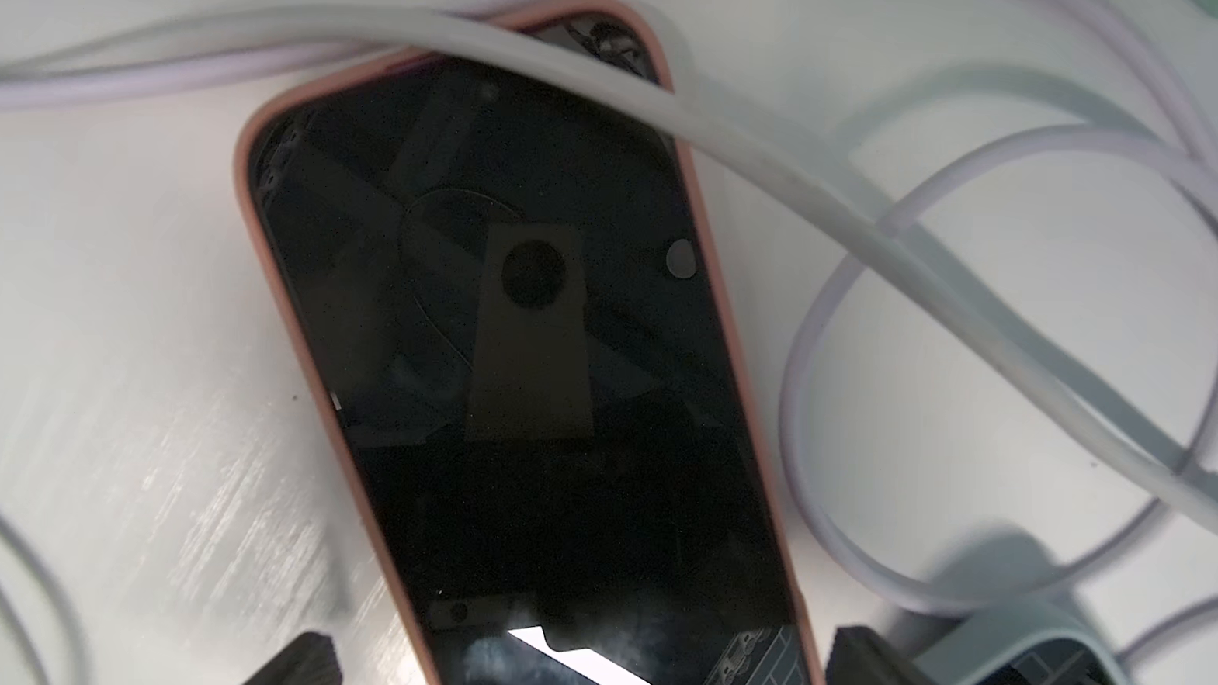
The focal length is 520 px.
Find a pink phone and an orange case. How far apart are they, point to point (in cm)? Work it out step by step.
Pink phone: pixel (478, 226), depth ≈ 9.5 cm
Orange case: pixel (566, 6), depth ≈ 9.2 cm
Difference in the image plane ≈ 3.9 cm
Depth difference = 9.5 − 9.2 = 0.3 cm
Total distance = √(difference in the image plane² + depth difference²) = √(3.9² + 0.3²) = 3.9 cm
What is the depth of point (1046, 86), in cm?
10.5
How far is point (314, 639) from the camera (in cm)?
8.6
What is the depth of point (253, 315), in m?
0.094
